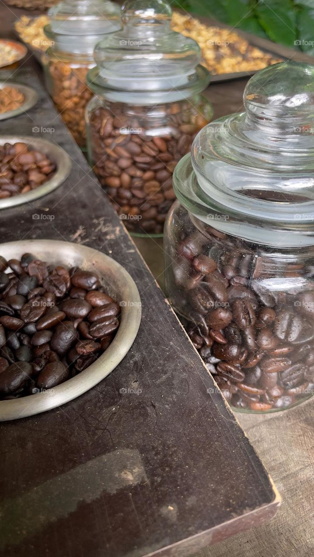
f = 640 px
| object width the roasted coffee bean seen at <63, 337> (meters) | 0.008 |
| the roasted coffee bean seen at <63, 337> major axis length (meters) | 0.013 |
